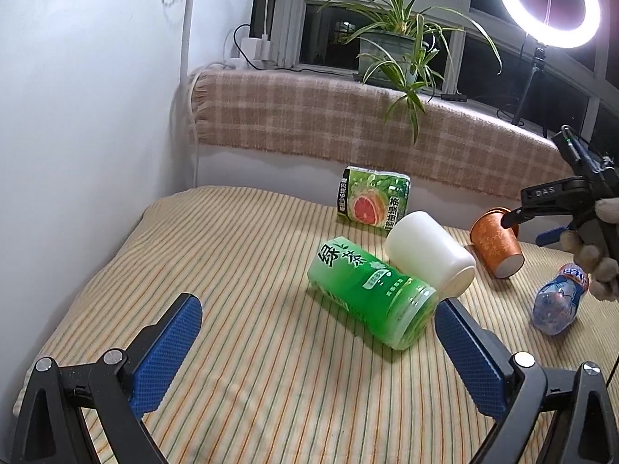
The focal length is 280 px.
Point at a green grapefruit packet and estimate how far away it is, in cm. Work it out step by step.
Position in the image: (372, 198)
Edges: (338, 192), (406, 203)
Size in the image = √((406 - 338)² + (203 - 192)²) = 69 px
Actual size ≈ 9.5 cm
Depth = focal length · actual size / size in the image = 280 · 9.5 / 69 = 38.6 cm
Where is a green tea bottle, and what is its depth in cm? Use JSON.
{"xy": [395, 304], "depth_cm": 21.5}
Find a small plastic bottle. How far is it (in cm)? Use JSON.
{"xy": [548, 314], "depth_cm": 24.0}
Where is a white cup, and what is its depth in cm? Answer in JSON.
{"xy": [418, 245], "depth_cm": 29.3}
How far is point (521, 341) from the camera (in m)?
0.24
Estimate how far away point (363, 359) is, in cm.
22.8
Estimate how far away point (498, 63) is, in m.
0.94
